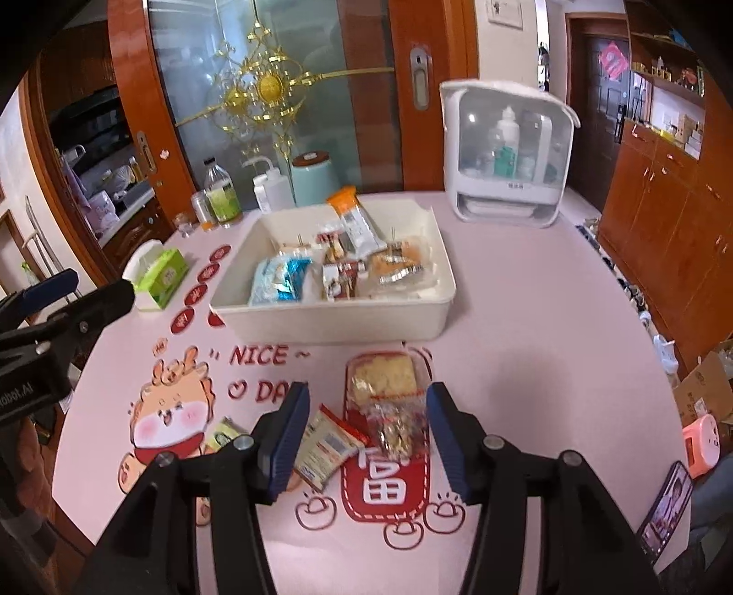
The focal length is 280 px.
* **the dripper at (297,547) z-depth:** no dripper in this image
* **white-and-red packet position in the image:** (325,446)
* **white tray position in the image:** (257,321)
